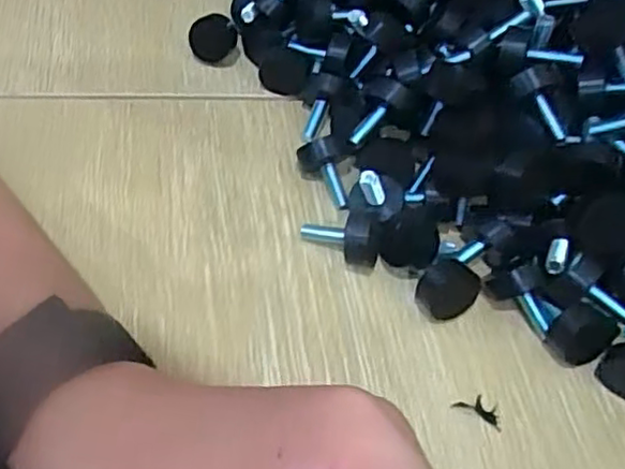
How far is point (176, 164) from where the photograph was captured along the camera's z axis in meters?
0.337

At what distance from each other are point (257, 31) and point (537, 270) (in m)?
0.179

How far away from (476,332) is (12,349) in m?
0.203

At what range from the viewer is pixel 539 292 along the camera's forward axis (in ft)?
1.043

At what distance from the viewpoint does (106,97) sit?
13.84 inches

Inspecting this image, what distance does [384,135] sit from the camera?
0.350 m

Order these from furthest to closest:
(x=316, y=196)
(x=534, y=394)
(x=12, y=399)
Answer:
(x=316, y=196) → (x=534, y=394) → (x=12, y=399)

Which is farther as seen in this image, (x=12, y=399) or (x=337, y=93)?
(x=337, y=93)

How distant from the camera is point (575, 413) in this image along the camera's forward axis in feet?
1.024

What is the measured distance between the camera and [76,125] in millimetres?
338

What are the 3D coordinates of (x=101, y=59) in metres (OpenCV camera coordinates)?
(-0.117, -0.097, 0.366)

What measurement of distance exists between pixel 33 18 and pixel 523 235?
0.280 m

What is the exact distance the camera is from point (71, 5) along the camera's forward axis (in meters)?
0.386

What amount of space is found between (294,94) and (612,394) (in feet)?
0.641

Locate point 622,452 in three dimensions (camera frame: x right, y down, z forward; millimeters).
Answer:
(115, 83, 306)

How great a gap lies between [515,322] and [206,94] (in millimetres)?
185

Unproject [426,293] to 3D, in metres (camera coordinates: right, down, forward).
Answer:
(0.046, 0.025, 0.318)

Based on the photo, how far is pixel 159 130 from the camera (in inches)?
13.63

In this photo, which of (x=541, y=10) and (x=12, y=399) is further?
(x=541, y=10)

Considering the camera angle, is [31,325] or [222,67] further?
[222,67]

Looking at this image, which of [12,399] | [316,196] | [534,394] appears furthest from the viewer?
[316,196]

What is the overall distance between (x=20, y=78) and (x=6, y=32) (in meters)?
0.036

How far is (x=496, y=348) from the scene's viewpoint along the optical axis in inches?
12.63
